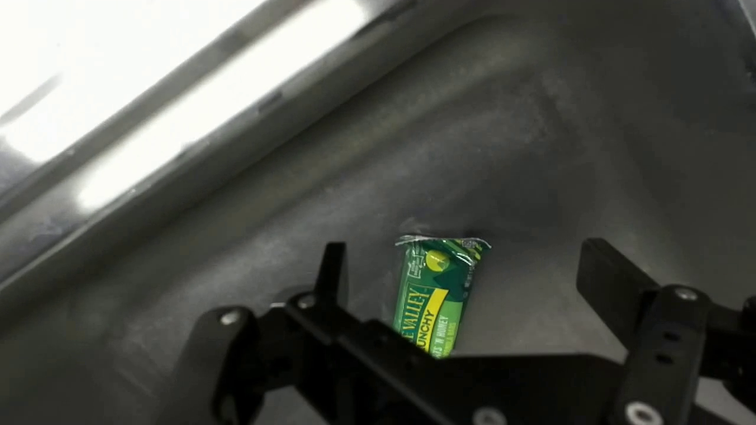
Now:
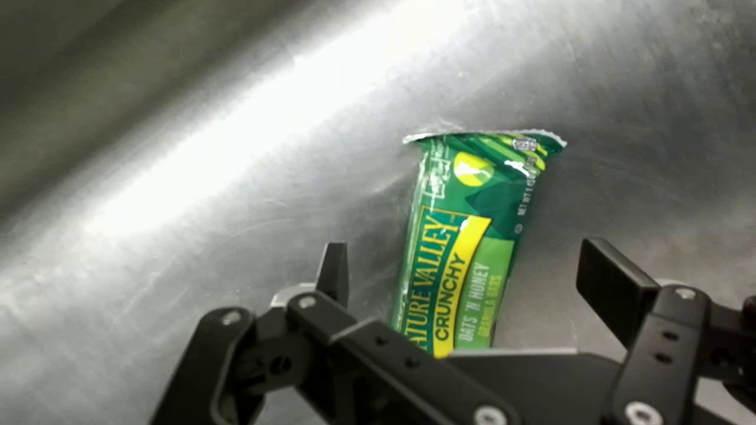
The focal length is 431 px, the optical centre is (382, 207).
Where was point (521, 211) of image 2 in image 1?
[466, 284]
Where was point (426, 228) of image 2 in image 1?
[410, 295]
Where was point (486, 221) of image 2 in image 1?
[446, 291]
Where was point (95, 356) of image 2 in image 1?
hidden
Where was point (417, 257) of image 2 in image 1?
[404, 312]
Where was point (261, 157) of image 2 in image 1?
[305, 247]
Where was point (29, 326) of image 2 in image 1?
[150, 355]
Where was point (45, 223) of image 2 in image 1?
[163, 290]
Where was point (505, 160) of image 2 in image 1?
[457, 253]
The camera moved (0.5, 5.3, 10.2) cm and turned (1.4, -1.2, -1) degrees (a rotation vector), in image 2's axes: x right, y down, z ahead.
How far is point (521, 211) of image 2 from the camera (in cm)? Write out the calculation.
Same point in image 1: (466, 284)
Lens distortion: small
Without the rotation = (466, 284) rotated by (-1.4, 1.2, 1) degrees = (474, 297)
Shift in y = 297 - 211 = 86 px
Pixels from centre = 297 - 207 = 90 px
Depth = (focal length * move down - pixels from centre * move ahead) / shift = (431 * 5.3 - 90 * 10.2) / 86 = (2284.3 - 918) / 86 = 1366.3 / 86 = 15.9 cm
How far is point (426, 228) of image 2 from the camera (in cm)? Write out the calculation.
Same point in image 1: (410, 295)
Lens distortion: small
Without the rotation = (410, 295) rotated by (-1.4, 1.2, 1) degrees = (418, 307)
Shift in y = 307 - 228 = 79 px
Pixels from centre = 307 - 207 = 100 px
Depth = (focal length * move down - pixels from centre * move ahead) / shift = (431 * 5.3 - 100 * 10.2) / 79 = (2284.3 - 1020) / 79 = 1264.3 / 79 = 16.0 cm
